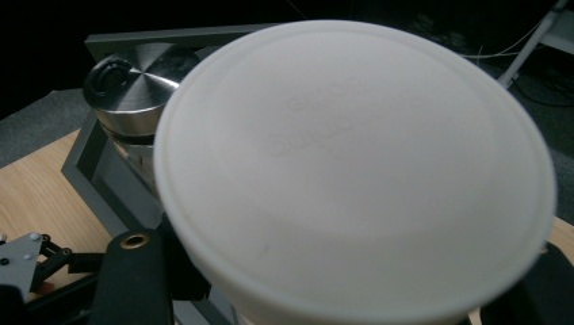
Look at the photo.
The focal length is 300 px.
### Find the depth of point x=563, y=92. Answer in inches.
Roughly 56.1in from the viewpoint.

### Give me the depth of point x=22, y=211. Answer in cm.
About 37.0cm.

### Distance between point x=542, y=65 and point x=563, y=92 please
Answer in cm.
I'd say 16.7cm.

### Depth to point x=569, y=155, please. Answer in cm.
Its depth is about 120.4cm.

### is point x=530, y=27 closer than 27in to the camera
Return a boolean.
False

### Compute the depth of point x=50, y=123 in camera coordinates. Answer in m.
I'd estimate 1.303m.

